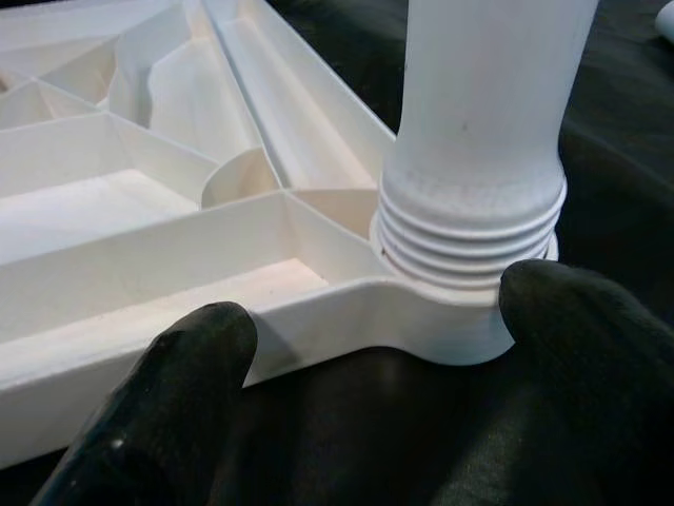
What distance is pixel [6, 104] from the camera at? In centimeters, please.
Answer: 22 cm
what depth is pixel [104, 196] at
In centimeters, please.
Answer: 20 cm
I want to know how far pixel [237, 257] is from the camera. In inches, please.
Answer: 6 in
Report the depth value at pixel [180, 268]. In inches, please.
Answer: 5 in
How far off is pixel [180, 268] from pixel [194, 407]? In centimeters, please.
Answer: 8 cm
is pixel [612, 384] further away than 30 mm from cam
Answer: yes
